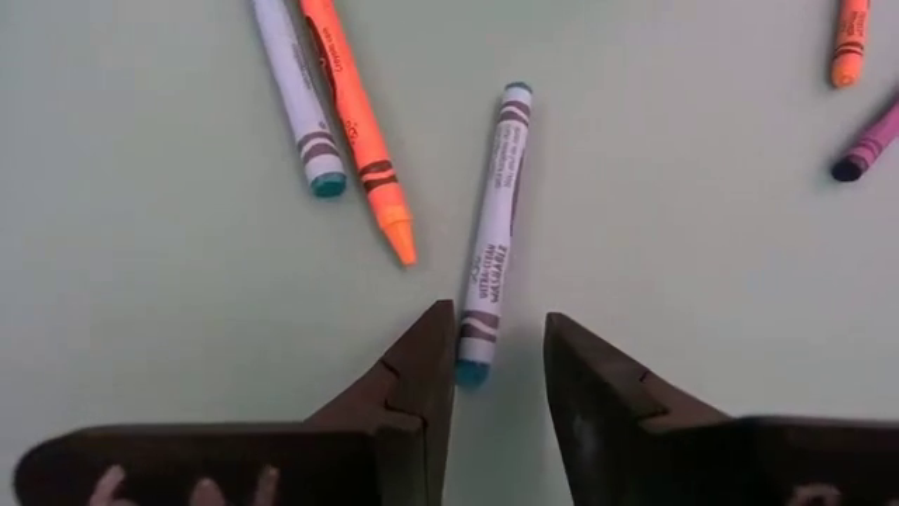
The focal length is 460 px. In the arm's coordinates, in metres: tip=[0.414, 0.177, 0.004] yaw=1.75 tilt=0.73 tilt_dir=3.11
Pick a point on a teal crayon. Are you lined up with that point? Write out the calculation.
Teal crayon: pixel (495, 211)
Where the gripper would land, going straight down: (499, 333)
Error right in the picture ≈ 0.000 m
Error up in the picture ≈ 0.032 m
Picture right, in the arm's axes = (cos(yaw), sin(yaw)) = (cos(1.75), sin(1.75)) = (-0.178, 0.984)
Picture up, in the arm's axes = (-sin(yaw), cos(yaw)) = (-0.984, -0.178)
Move = error right × picture right + error up × picture up = 0.000 × (-0.178, 0.984) + 0.032 × (-0.984, -0.178) = (-0.031, -0.006) m
Goal = tip + move = (0.414, 0.177) + (-0.031, -0.006) = (0.383, 0.171) m
Length of the move = √((-0.031)² + (-0.006)²) = 0.032 m
Lined up (within 0.02 m)? 0.032 ≥ 0.02, so no
